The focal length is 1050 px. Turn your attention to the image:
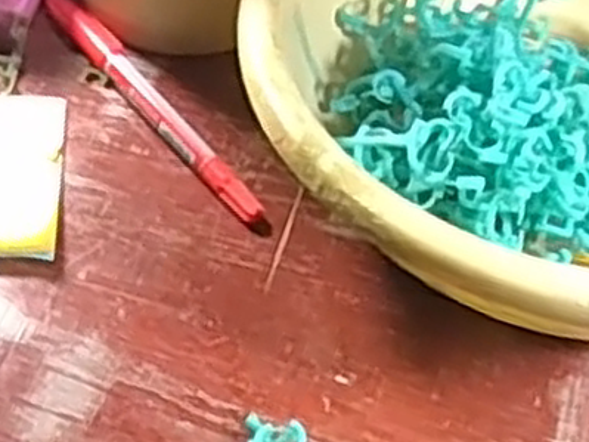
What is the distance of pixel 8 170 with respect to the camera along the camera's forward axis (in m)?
0.376

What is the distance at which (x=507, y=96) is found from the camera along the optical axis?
35.3 centimetres

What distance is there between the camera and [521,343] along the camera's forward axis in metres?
0.359

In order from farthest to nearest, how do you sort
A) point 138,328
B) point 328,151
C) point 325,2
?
1. point 325,2
2. point 138,328
3. point 328,151

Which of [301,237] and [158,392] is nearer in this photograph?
[158,392]

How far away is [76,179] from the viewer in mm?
378

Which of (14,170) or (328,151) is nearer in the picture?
(328,151)

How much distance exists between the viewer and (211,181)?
0.377m

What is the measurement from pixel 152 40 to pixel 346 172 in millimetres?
152

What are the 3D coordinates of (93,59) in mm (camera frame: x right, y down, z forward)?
(-81, -65, 413)

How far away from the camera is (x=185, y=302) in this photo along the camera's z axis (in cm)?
35.3

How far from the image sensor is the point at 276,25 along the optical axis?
1.116 feet

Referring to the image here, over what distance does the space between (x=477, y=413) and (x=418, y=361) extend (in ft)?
0.078

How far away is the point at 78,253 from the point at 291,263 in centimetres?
7.4

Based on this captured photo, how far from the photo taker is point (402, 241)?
0.293 metres

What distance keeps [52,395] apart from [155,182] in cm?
9.4

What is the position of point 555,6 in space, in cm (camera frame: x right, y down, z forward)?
(10.9, -9.0, 44.8)

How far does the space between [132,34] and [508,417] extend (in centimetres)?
20.8

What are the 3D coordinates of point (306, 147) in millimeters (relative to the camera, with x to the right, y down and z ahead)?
(3, -22, 308)

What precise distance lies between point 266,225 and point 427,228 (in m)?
0.094

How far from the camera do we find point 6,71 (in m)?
0.406

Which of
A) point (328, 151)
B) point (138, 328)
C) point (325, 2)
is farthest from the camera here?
point (325, 2)

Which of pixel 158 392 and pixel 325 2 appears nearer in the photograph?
pixel 158 392
